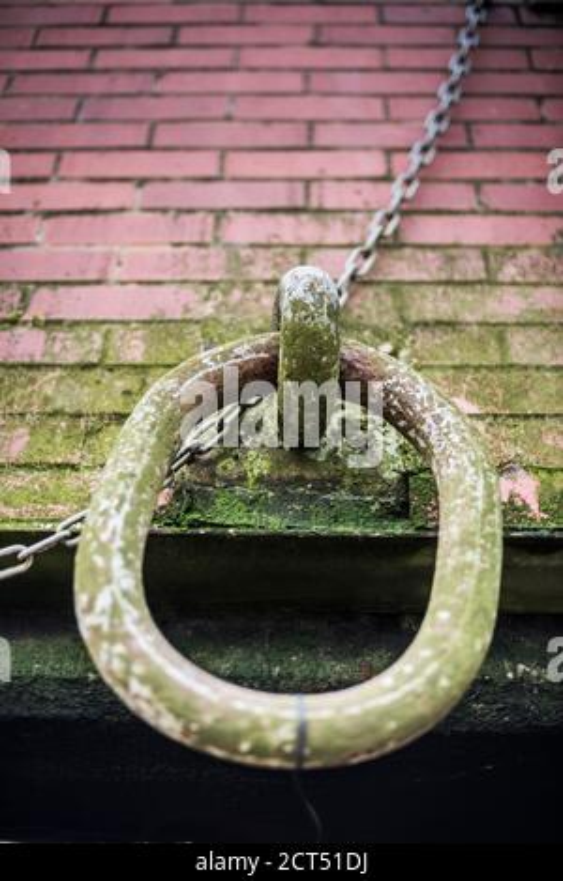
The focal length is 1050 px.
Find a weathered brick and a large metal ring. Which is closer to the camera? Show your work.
Weathered brick: at (128, 230), depth ≈ 135.2 cm
Large metal ring: at (293, 714), depth ≈ 78.4 cm
Depths: 78.4 < 135.2
Closer to the camera: large metal ring
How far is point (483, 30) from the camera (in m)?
1.56
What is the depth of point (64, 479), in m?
1.13
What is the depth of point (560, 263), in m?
1.32
